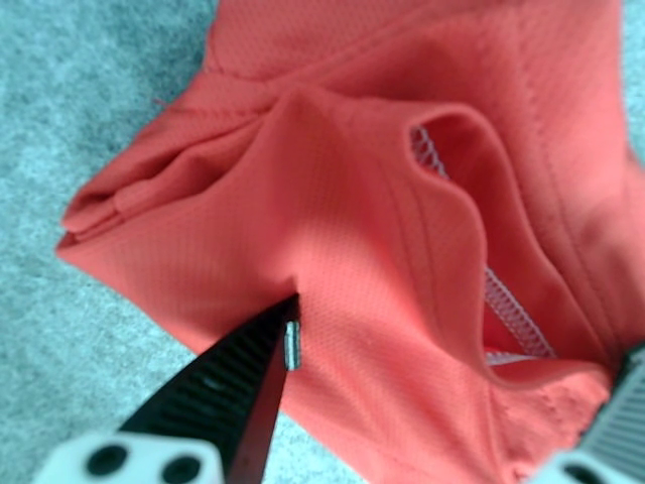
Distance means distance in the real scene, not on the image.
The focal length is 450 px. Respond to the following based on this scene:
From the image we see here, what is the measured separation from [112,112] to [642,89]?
128mm

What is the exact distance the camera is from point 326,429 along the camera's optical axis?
129 mm

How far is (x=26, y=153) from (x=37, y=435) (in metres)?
0.08

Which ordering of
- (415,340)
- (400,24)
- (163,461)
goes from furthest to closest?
1. (415,340)
2. (400,24)
3. (163,461)

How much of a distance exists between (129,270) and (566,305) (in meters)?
0.11

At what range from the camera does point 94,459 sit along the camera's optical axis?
71 mm

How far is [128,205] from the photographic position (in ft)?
0.33

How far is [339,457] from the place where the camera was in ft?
0.44

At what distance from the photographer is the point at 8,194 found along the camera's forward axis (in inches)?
4.36

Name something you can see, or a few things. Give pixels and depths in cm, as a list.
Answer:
- pale-stitched hem (504,301): 11.8 cm

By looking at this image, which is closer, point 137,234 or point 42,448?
point 137,234

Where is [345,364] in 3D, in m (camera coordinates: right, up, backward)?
(0.006, -0.032, -0.120)

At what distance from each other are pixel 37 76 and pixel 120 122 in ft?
0.07

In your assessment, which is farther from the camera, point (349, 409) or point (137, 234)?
point (349, 409)

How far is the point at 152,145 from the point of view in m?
0.10

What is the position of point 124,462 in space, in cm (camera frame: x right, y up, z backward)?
(-3.1, -3.4, -7.1)

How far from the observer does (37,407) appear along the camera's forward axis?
5.03 inches

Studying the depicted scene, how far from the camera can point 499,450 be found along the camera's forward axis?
0.13 m
